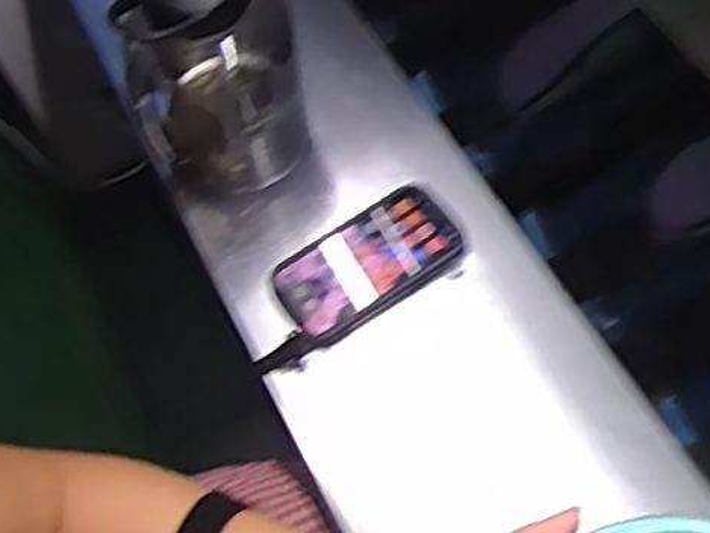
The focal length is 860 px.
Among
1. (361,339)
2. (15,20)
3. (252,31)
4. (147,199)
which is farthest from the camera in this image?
(147,199)

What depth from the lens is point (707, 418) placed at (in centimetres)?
68.4

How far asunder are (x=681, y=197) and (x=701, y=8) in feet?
0.53

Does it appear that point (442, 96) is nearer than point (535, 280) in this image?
No

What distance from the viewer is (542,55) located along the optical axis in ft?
2.71

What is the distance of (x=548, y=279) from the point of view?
0.68 meters

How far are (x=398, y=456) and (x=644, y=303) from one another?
0.827ft

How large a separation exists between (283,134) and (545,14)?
30.1 cm

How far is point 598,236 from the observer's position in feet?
2.49

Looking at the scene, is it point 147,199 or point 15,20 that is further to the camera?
point 147,199

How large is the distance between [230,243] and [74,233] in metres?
1.02

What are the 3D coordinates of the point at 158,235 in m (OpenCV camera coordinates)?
(-0.374, -0.059, 1.633)

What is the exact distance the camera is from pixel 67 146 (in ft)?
4.86

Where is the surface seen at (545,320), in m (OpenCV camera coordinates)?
(0.150, 0.042, 0.669)

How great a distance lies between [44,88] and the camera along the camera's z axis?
4.480 feet

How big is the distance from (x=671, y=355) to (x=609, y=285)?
78mm

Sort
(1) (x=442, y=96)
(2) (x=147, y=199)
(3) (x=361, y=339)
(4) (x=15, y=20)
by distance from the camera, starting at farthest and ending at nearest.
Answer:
1. (2) (x=147, y=199)
2. (4) (x=15, y=20)
3. (1) (x=442, y=96)
4. (3) (x=361, y=339)

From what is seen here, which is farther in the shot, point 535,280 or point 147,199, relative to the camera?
point 147,199

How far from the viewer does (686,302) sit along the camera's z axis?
2.380 feet

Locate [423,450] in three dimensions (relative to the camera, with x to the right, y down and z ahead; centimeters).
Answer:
(5.4, 14.5, 67.4)

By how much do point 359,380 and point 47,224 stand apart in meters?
1.15

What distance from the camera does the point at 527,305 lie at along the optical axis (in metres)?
0.68

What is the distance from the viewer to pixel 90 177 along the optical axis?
1.55 meters
